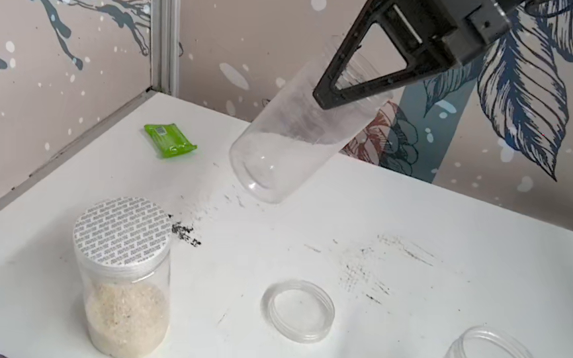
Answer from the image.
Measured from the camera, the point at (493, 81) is 676 millimeters away.
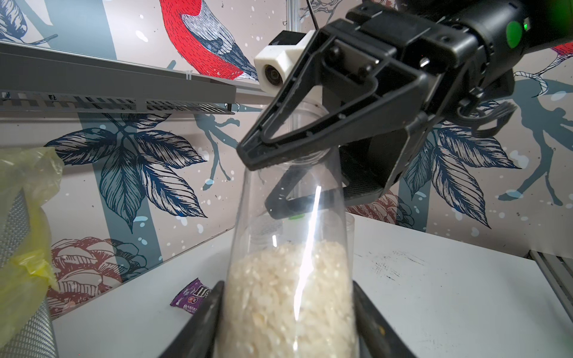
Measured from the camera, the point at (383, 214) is 724 millimeters away.
